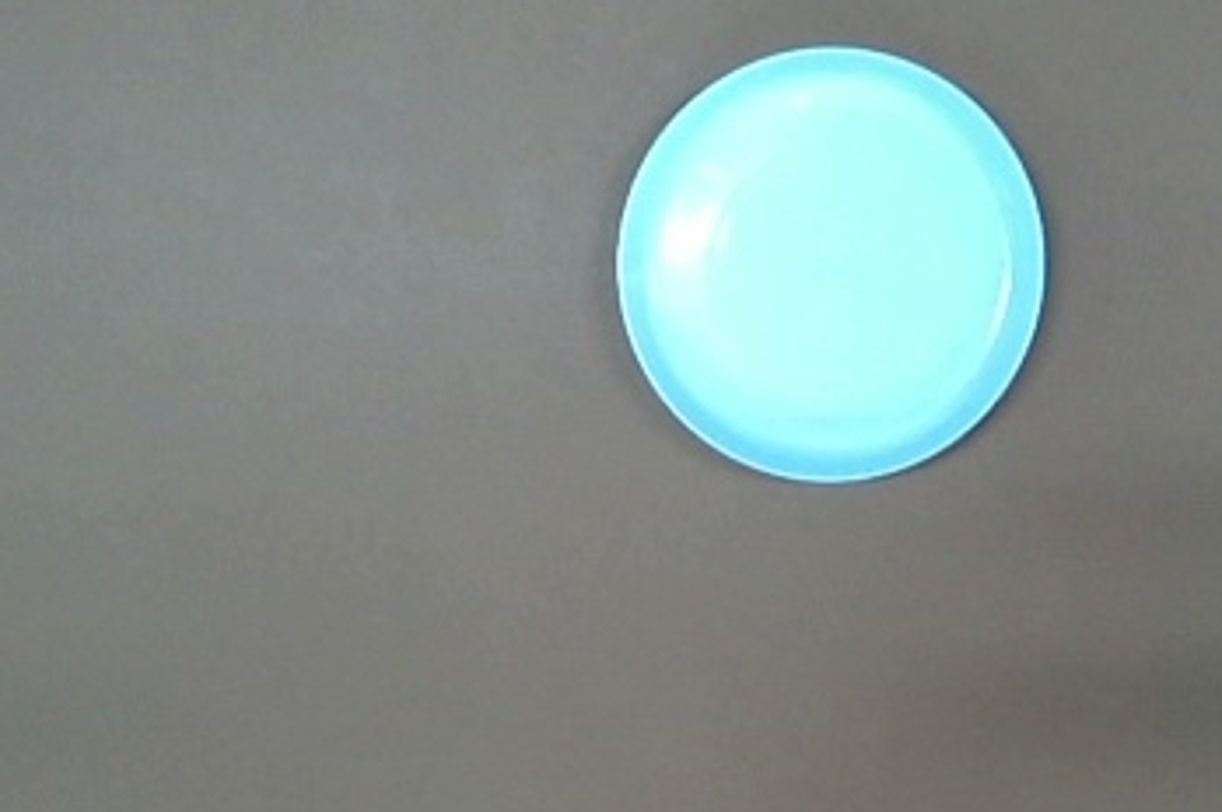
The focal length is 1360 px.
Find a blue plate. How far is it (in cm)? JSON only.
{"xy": [835, 246], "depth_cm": 59.5}
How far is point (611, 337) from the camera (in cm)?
61.1
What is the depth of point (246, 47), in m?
0.593
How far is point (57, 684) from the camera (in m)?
0.644
